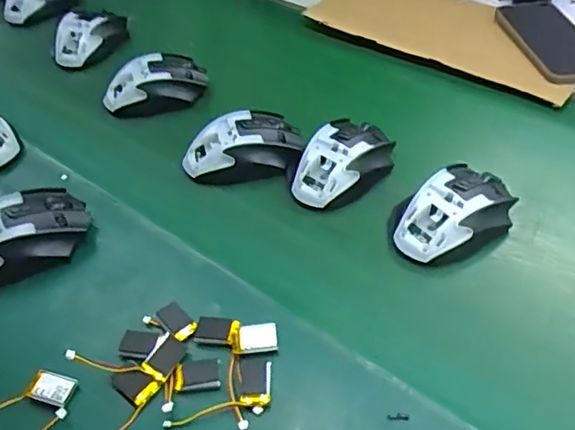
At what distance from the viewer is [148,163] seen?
1.875 feet

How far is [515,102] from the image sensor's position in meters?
0.598

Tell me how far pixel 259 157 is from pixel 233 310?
0.553 ft

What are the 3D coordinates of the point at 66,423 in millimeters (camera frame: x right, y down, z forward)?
(-149, 141, 378)

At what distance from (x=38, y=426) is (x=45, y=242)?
0.153m

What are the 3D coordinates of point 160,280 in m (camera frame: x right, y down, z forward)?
(-0.100, 0.052, 0.442)

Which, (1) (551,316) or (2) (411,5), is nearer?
(1) (551,316)

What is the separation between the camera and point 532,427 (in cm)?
37.9

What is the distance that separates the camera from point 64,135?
24.12 inches

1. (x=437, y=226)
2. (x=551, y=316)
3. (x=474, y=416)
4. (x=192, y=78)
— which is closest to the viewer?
(x=474, y=416)

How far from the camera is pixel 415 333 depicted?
40.8cm

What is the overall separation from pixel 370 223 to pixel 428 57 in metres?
0.271

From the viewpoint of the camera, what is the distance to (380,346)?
0.400m

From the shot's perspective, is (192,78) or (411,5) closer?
(192,78)

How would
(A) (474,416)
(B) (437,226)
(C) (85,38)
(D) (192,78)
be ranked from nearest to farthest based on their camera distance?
(A) (474,416), (B) (437,226), (D) (192,78), (C) (85,38)

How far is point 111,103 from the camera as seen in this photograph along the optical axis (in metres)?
0.623

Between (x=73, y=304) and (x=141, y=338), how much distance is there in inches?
2.87

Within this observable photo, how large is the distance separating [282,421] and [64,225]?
24.9 centimetres

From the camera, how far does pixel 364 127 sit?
1.777 ft

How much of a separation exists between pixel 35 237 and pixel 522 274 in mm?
397

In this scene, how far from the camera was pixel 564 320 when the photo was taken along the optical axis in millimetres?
416

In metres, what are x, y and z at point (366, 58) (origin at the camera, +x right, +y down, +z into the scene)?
(0.094, -0.187, 0.669)
